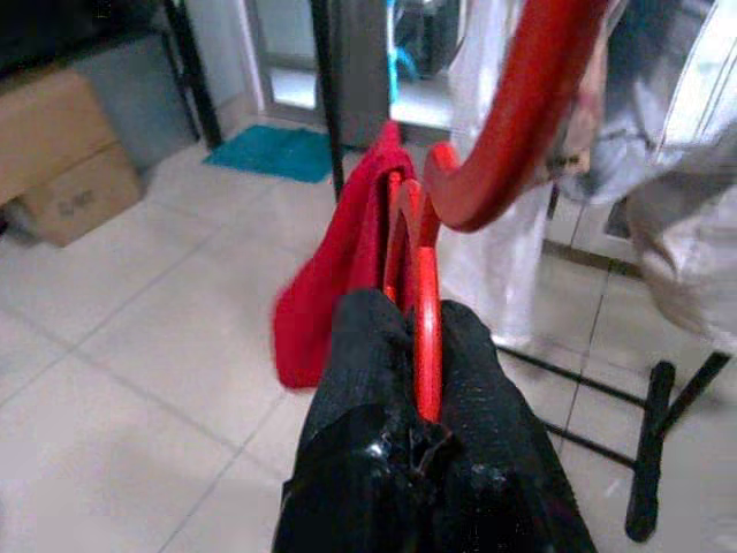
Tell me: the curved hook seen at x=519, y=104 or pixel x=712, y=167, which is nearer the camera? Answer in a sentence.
Of the curved hook seen at x=519, y=104 and pixel x=712, y=167, nearest the camera position is the curved hook seen at x=519, y=104.
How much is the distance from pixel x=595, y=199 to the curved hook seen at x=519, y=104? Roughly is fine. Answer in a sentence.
The direct distance between pixel x=595, y=199 and the curved hook seen at x=519, y=104 works out to 507 millimetres.
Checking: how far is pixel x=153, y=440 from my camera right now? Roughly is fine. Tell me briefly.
The distance between the lens and pixel x=153, y=440 is 882 millimetres.
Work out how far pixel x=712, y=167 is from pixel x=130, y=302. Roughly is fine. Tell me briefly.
Between pixel x=712, y=167 and pixel x=130, y=302, the distance is 1167 millimetres.
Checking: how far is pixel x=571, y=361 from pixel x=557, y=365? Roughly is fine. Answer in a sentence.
A string stretched from pixel x=571, y=361 to pixel x=557, y=365 would measure 31 millimetres.
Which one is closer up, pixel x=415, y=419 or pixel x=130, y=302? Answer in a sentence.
Weighing pixel x=415, y=419 against pixel x=130, y=302 for camera distance, the nearer is pixel x=415, y=419.
